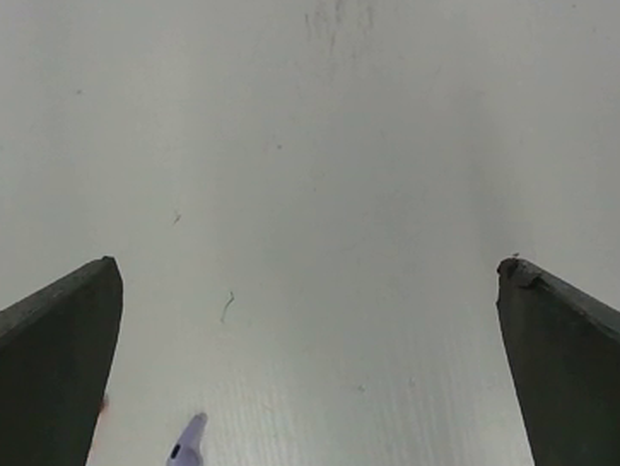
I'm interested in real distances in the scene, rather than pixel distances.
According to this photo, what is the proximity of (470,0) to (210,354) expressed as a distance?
23.8 cm

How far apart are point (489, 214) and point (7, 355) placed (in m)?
0.279

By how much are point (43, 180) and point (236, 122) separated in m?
0.127

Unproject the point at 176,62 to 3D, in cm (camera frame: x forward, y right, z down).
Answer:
(39.4, -8.0, -10.2)

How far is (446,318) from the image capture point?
336mm

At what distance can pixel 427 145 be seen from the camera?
35.1 cm

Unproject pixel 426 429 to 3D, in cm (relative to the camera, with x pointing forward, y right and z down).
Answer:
(33.1, 5.7, 9.6)

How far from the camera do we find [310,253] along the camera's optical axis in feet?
1.173

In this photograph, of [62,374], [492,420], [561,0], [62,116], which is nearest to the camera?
[62,374]

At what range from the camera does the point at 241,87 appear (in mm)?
382

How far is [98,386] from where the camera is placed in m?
0.137

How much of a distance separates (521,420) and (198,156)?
0.221 m

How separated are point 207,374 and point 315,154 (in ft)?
0.433

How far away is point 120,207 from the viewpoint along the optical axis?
1.276 feet

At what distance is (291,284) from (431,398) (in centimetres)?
9.2

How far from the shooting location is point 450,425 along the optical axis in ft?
1.077

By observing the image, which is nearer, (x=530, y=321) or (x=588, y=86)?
(x=530, y=321)

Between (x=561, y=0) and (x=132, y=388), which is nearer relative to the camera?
(x=561, y=0)

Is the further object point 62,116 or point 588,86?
point 62,116

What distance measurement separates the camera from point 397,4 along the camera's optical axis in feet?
1.202

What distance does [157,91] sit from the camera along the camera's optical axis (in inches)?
15.54

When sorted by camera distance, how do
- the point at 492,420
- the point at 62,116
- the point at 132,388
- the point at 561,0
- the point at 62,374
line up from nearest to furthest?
1. the point at 62,374
2. the point at 492,420
3. the point at 561,0
4. the point at 132,388
5. the point at 62,116

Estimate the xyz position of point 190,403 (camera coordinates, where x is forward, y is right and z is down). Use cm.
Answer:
(36.1, -6.4, 9.1)
